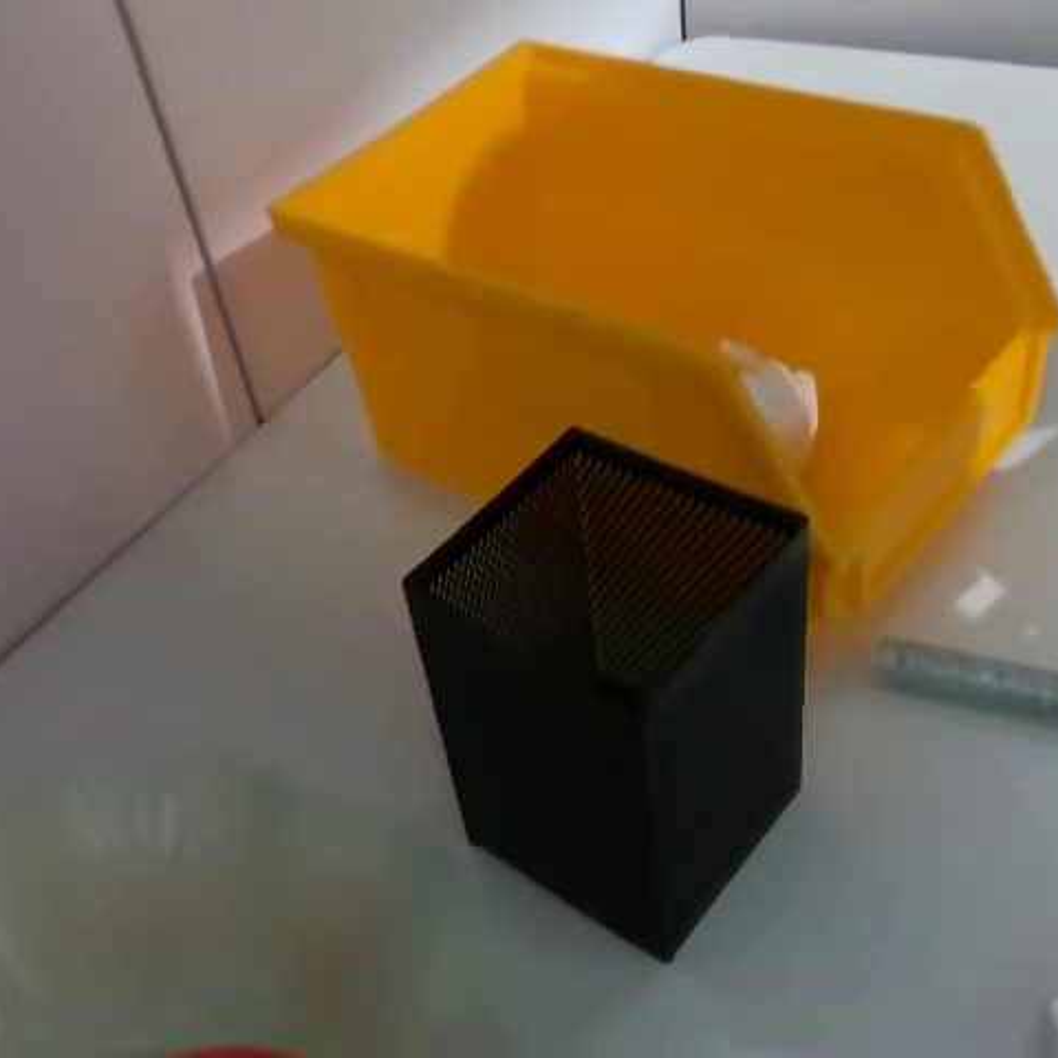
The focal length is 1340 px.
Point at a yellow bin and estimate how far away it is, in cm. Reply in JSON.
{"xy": [543, 254], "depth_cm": 56.2}
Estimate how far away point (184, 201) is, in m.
0.502
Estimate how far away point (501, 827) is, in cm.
37.5
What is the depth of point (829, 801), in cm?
38.8
